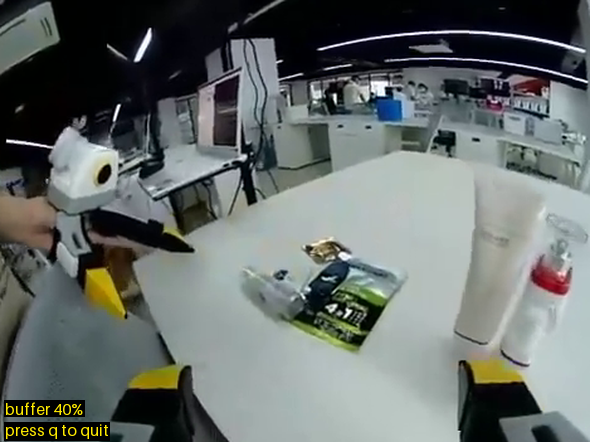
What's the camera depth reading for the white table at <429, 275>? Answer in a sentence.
The white table at <429, 275> appears at a camera distance of 34.9 cm.

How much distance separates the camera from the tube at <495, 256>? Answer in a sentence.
Along the camera's viewing axis, the tube at <495, 256> is 16.4 cm out.

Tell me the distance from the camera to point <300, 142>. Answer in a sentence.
From where the picture was taken, point <300, 142> is about 376.2 cm away.

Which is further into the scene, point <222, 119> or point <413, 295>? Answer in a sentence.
Depth comparison of point <222, 119> and point <413, 295>: the farther is point <222, 119>.

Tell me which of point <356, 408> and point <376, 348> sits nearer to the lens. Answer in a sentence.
Of point <356, 408> and point <376, 348>, nearest the camera position is point <356, 408>.

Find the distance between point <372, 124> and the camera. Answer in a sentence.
From the look of it, point <372, 124> is 260.1 cm from the camera.

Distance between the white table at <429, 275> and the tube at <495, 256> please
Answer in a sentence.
The 3D distance between the white table at <429, 275> and the tube at <495, 256> comes to 19.7 cm.

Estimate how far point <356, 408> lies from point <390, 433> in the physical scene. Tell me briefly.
The straight-line distance between point <390, 433> and point <356, 408> is 4.2 cm.

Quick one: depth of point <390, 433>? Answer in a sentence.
Relative to the camera, point <390, 433> sits at a depth of 16.1 cm.

